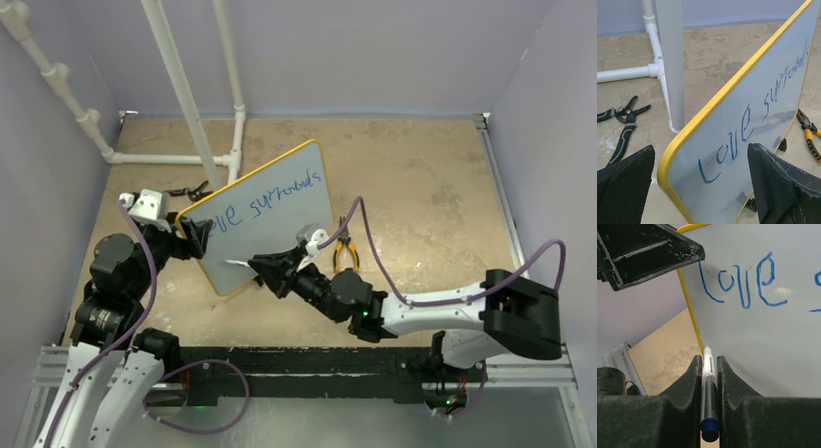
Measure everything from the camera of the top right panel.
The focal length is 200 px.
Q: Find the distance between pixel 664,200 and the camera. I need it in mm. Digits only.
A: 363
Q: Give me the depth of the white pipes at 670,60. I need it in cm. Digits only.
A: 24.4
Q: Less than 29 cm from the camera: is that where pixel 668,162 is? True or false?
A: true
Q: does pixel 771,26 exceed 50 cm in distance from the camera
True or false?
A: true
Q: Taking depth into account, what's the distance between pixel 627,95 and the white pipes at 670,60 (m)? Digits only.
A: 0.276
